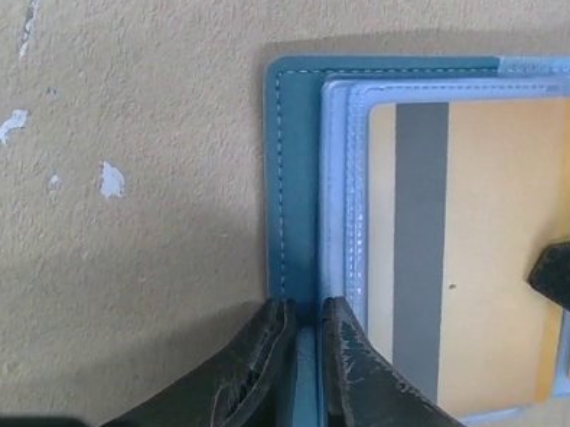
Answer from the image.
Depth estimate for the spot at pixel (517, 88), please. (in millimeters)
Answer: About 149 mm from the camera.
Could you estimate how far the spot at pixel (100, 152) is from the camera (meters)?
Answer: 0.131 m, roughly.
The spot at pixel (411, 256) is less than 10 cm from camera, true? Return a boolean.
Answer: False
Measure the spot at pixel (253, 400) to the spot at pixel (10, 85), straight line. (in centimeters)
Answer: Best guess: 7.8 cm.
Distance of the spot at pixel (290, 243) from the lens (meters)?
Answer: 0.149 m.
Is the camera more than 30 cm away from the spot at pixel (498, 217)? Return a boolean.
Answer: False
